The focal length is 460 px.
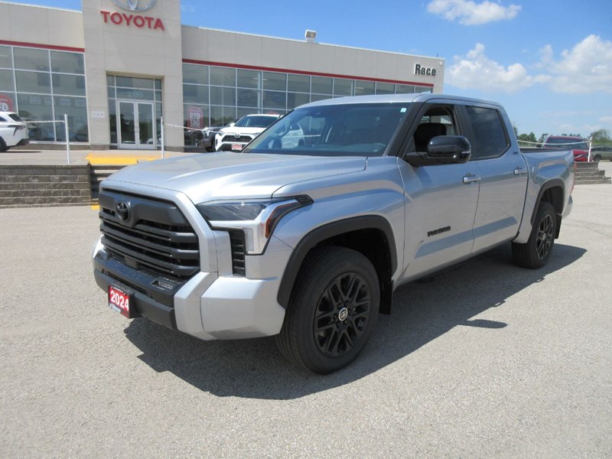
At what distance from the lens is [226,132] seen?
16.8m

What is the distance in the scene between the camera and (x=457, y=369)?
3.22 m

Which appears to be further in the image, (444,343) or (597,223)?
(597,223)

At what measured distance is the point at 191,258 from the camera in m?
2.59

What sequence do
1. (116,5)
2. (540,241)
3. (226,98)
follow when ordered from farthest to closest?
(226,98)
(116,5)
(540,241)

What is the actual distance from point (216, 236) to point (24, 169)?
28.7 ft

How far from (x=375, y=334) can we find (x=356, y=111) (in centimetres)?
190

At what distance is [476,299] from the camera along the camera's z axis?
464cm

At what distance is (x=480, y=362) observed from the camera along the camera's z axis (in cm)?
331

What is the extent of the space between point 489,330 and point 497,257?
272cm

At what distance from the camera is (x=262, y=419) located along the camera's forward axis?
264cm

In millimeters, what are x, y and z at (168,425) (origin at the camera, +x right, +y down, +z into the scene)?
(-760, 1087, 2564)

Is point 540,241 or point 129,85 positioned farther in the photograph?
point 129,85

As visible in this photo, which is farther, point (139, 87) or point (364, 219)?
point (139, 87)

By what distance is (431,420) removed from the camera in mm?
2645

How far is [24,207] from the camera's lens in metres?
9.45

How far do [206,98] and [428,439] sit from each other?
80.7 feet

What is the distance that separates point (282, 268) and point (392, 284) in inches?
45.1

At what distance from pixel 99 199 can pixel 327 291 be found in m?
1.81

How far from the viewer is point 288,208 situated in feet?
8.68

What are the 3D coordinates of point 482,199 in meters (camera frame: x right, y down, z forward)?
(1.62, -0.28, 4.25)

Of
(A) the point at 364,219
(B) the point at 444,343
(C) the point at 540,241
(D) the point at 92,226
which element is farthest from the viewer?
(D) the point at 92,226

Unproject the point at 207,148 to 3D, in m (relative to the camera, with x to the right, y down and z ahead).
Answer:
(-4.44, -3.68, 20.92)
